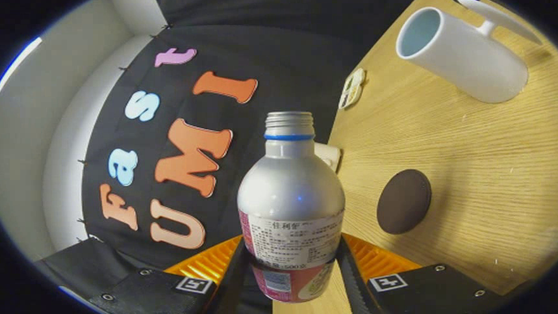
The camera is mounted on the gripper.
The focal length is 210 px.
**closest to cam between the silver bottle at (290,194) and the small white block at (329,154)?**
The silver bottle.

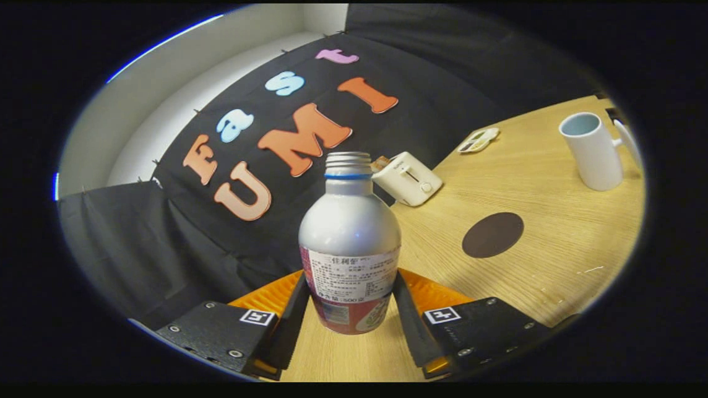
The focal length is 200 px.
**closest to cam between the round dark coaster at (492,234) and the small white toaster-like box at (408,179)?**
The round dark coaster.

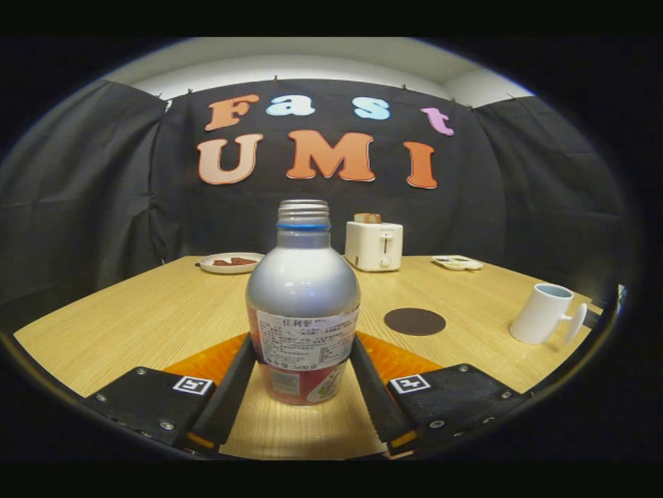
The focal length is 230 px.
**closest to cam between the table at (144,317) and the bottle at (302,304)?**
The bottle.

